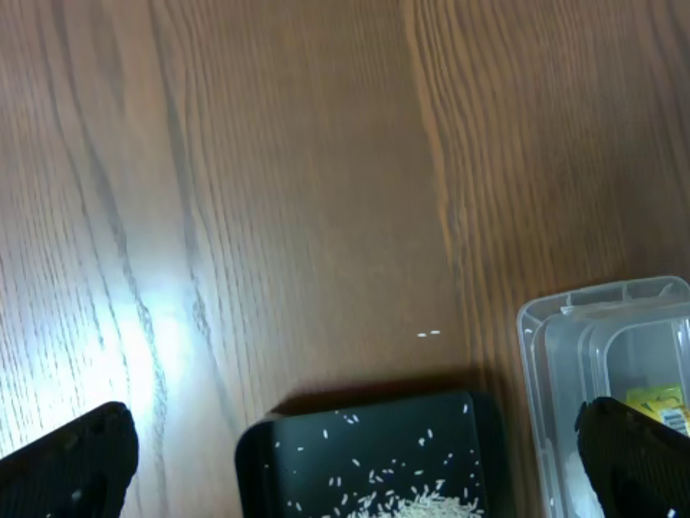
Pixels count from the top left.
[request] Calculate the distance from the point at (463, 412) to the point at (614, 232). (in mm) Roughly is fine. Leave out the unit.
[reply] 188
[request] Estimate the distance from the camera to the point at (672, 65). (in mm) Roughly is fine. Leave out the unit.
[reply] 371
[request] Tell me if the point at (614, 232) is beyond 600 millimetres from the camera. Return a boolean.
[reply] False
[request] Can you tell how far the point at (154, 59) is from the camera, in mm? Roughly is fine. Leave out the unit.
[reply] 362
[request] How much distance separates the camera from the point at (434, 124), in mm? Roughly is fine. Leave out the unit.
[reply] 366
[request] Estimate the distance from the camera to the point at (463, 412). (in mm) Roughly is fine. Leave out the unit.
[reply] 362
